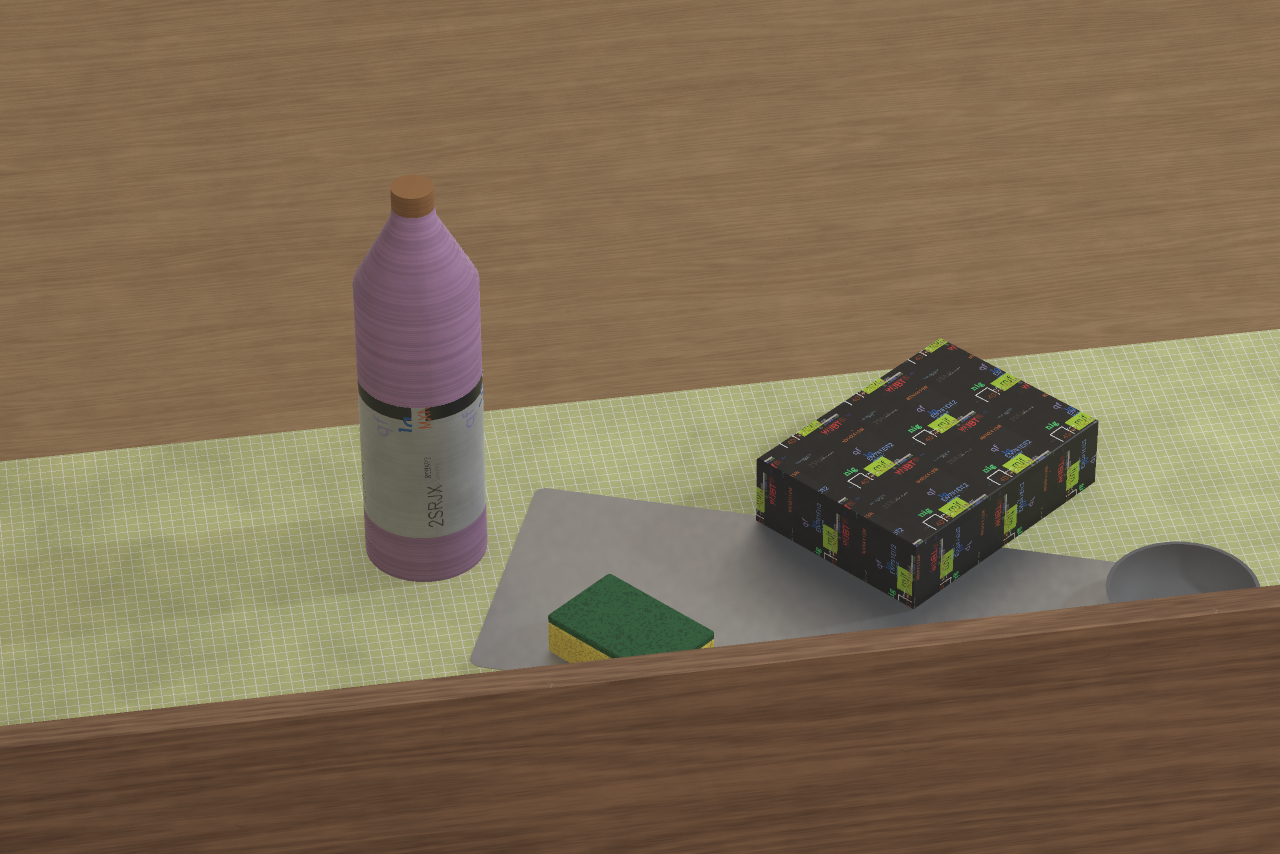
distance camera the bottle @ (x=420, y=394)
Along the camera's viewing axis, the bottle @ (x=420, y=394) is 11.2 feet out.
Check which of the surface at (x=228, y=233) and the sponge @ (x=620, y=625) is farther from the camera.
Seen from the camera, of the surface at (x=228, y=233) and the sponge @ (x=620, y=625) the further one is the surface at (x=228, y=233).
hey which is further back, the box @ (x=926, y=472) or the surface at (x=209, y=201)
Between the box @ (x=926, y=472) and the surface at (x=209, y=201), the object deeper in the scene is the surface at (x=209, y=201).
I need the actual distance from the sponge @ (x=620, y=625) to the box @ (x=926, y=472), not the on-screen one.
The direct distance between the sponge @ (x=620, y=625) and the box @ (x=926, y=472) works out to 0.9 feet.
